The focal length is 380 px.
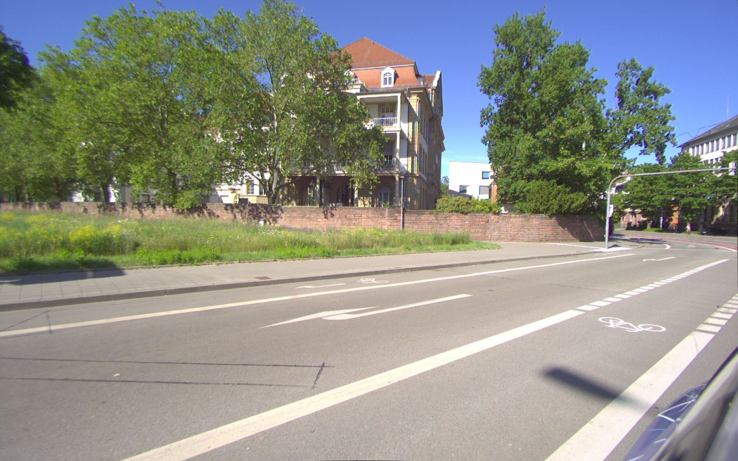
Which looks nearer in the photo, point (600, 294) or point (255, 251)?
point (600, 294)

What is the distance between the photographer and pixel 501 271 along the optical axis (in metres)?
12.9

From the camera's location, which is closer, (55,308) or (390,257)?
(55,308)

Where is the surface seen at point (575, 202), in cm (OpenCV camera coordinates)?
(1747, -189, 3148)

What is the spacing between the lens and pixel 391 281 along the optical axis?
410 inches

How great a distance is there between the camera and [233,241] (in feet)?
47.2

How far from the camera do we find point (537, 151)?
3919cm

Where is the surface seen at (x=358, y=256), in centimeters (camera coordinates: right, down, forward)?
(-20, 114, 1495)

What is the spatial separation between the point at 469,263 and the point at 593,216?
2661 centimetres

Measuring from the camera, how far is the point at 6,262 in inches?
348

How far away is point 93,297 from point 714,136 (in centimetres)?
10481

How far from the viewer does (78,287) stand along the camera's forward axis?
7.67m

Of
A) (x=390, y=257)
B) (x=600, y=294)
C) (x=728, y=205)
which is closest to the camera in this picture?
(x=600, y=294)

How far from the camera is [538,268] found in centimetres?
1373

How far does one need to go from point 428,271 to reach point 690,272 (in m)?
9.17

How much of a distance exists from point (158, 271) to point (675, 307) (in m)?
11.5

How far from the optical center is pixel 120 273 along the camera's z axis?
943cm

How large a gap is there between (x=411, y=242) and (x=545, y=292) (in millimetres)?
11217

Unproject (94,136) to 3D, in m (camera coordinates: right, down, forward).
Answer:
(-25.10, -8.07, 35.54)

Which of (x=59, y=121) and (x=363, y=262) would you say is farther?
(x=59, y=121)

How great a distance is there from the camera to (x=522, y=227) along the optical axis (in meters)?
31.2

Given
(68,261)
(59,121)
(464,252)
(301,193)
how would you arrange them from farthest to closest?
(301,193) > (59,121) > (464,252) > (68,261)

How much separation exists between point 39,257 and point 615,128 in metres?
40.5
